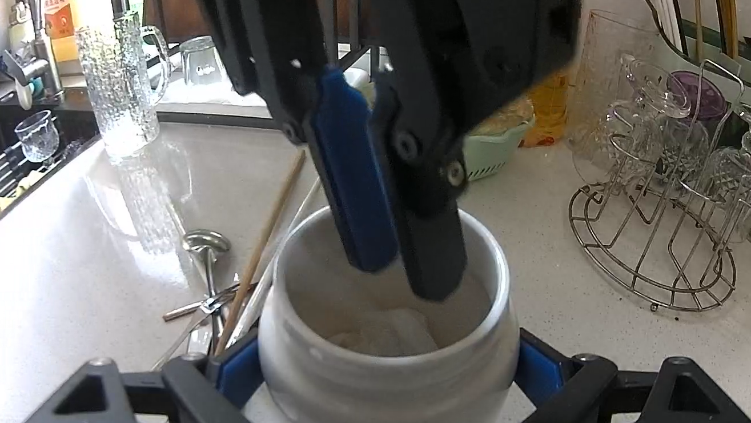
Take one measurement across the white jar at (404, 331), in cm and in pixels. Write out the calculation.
Actual size ≈ 6.7 cm
Endpoints: (259, 326), (519, 335)
Apparent size = sqrt((519 - 259)^2 + (335 - 326)^2) = 260 px
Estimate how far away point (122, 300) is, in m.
0.264
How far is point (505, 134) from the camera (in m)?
0.330
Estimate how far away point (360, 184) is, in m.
0.120
